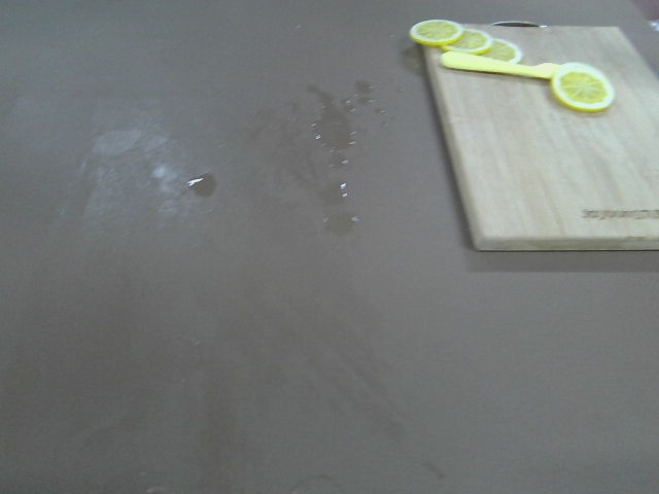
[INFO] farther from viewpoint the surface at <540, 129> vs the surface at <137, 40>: The surface at <137, 40>
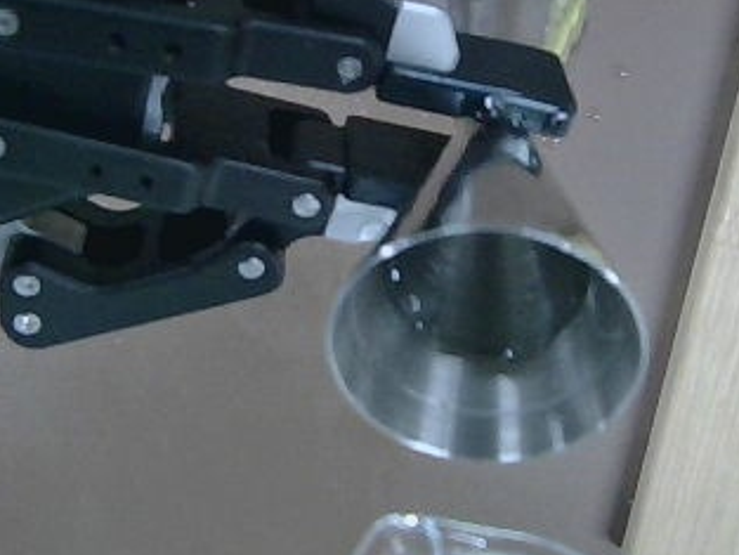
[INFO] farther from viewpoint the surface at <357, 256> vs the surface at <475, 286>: The surface at <357, 256>
